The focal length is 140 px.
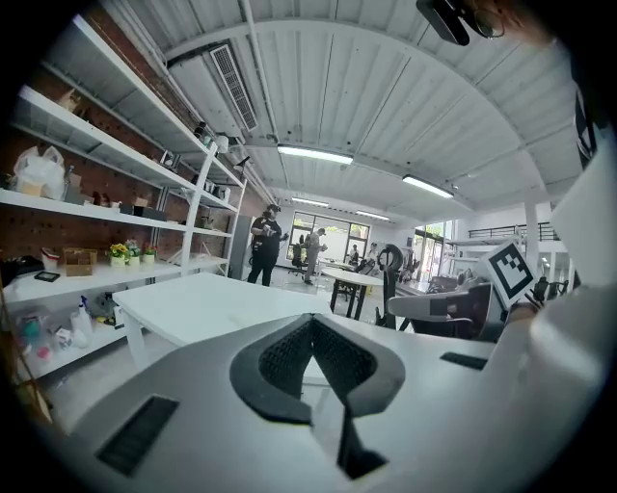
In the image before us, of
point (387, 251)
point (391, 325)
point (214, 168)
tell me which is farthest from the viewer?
point (214, 168)

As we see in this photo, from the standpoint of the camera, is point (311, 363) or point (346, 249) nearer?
point (311, 363)

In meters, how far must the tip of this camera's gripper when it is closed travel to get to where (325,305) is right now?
0.668

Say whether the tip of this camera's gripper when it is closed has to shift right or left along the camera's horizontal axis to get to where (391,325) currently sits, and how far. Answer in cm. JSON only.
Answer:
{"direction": "right", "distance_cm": 46.0}

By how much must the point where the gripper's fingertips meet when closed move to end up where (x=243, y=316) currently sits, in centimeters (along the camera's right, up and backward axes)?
(-24.4, -20.6, -35.4)

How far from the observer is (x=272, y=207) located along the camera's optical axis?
233.3 cm

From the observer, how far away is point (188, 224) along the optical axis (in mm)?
1218

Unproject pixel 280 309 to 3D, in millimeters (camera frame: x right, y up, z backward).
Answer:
(-126, -283, -590)

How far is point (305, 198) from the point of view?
4.636 meters

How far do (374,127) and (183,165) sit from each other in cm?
271.9

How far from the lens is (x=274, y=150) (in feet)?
8.781

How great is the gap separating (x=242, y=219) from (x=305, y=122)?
2267 millimetres

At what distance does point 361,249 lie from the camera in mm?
5151

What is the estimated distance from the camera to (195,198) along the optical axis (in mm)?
1241

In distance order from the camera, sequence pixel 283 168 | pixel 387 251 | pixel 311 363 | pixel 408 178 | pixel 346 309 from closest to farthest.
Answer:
pixel 311 363 → pixel 387 251 → pixel 408 178 → pixel 346 309 → pixel 283 168

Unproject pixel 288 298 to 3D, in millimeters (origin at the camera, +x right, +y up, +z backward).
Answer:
(-108, -288, -729)

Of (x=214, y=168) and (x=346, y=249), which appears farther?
(x=346, y=249)

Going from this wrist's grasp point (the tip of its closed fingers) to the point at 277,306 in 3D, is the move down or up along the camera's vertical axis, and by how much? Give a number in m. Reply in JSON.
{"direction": "down", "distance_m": 0.226}

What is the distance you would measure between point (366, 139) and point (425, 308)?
2.632m

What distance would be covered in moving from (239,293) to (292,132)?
100.99 inches

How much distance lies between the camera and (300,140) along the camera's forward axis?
2269 millimetres

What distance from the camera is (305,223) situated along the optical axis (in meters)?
5.237

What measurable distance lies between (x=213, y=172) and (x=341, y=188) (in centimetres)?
317.0

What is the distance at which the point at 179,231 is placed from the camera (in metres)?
1.697

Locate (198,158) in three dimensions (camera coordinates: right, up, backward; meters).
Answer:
(-1.336, 1.035, -1.346)

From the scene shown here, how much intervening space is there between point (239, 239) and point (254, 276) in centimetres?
108.5

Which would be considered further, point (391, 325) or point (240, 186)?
point (240, 186)
